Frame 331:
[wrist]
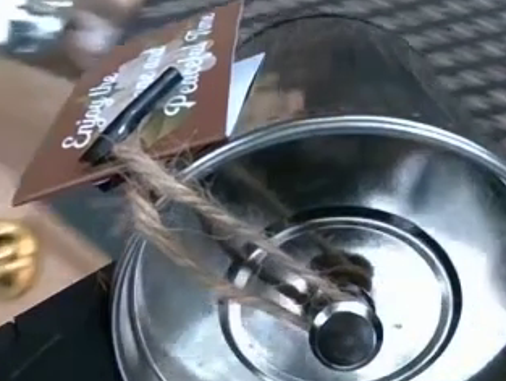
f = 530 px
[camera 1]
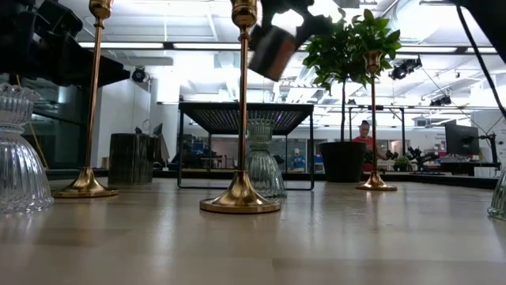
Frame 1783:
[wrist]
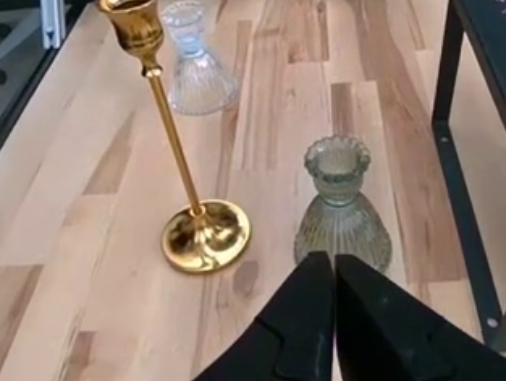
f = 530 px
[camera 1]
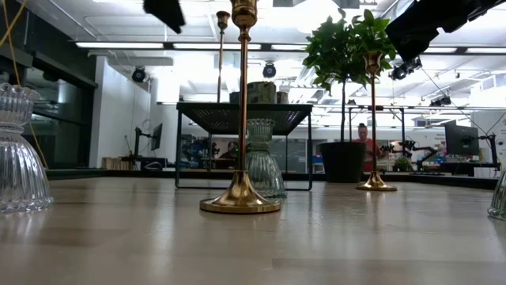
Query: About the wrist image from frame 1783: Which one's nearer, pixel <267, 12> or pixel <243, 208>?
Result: Pixel <243, 208>.
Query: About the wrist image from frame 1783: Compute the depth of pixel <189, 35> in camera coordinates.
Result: 47.5 centimetres.
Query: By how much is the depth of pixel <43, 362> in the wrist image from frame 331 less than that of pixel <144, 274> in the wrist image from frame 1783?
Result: 32.0 centimetres.
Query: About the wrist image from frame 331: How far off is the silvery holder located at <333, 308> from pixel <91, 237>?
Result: 22.5 centimetres.
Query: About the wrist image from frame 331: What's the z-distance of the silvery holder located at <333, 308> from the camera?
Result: 7.8 centimetres.
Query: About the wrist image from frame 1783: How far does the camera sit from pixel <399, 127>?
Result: 45.0 centimetres.
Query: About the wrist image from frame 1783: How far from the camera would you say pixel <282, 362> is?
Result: 6.2 centimetres.
